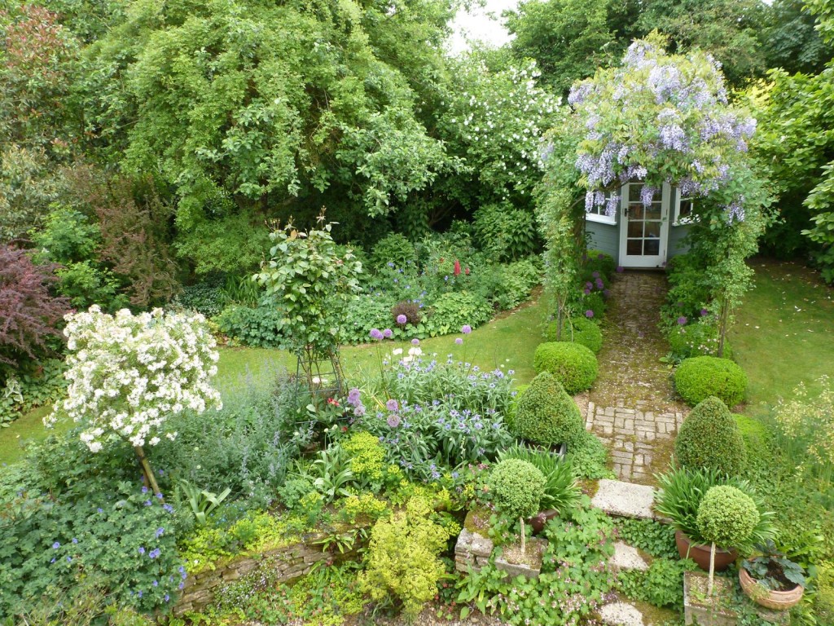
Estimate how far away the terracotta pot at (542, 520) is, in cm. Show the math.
Edges: (531, 534), (556, 510)
True size ≈ 28.0 cm
Size in the image = √((556 − 531)² + (534 − 510)²) = 35 px
Focal length ≈ 550 px
Distance from the camera = focal length × true size ÷ size in the image = 550 × 28.0 ÷ 35 = 440.0 cm
